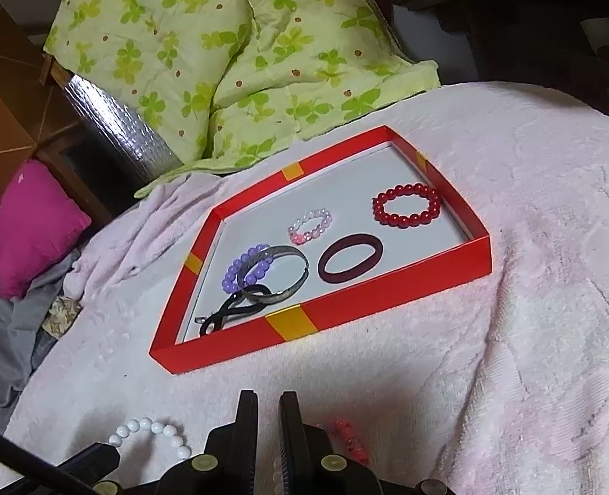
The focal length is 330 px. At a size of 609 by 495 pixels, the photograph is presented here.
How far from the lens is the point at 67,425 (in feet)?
0.897

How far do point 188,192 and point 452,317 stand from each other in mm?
588

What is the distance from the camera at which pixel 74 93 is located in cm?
85.3

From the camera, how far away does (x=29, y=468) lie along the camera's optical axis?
0.030 m

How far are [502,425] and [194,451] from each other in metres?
0.188

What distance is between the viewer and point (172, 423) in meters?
0.207

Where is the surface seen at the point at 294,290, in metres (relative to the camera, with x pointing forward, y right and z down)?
(0.251, -0.008, 0.033)

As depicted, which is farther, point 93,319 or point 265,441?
point 93,319

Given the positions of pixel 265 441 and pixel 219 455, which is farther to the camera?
pixel 265 441

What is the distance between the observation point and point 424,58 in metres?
0.828

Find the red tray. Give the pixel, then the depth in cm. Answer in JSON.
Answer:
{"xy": [311, 320], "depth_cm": 20.5}

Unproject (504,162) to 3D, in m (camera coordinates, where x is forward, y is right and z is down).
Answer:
(0.273, 0.198, -0.094)

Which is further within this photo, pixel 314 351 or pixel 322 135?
pixel 322 135

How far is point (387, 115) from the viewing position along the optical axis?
54.8 cm

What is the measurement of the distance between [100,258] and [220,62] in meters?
0.607

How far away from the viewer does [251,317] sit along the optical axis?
25.3cm

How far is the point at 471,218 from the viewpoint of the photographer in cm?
19.8

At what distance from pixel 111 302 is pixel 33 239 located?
46.5 cm
